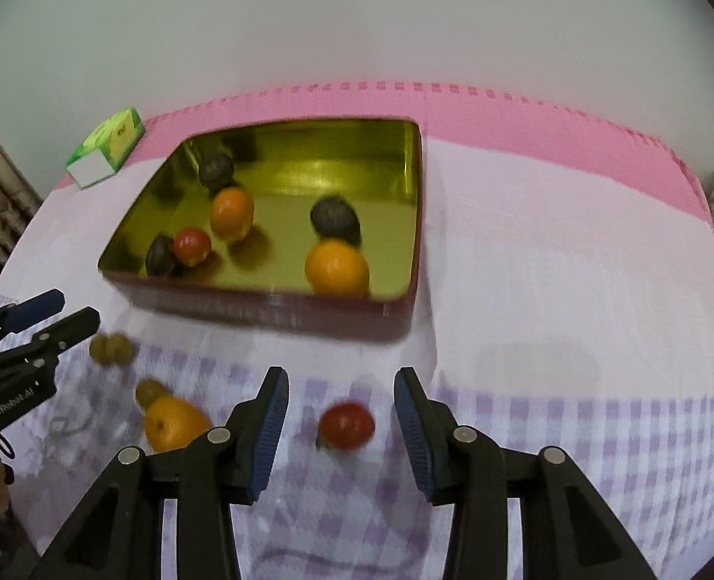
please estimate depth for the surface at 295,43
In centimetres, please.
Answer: 33.9 cm
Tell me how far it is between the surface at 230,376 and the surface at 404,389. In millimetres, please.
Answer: 129 mm
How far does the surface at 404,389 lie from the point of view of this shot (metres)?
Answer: 0.101 m
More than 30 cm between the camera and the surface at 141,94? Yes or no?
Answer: yes
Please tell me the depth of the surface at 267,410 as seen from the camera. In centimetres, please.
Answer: 8.7 cm
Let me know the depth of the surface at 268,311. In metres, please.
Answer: 0.171 m
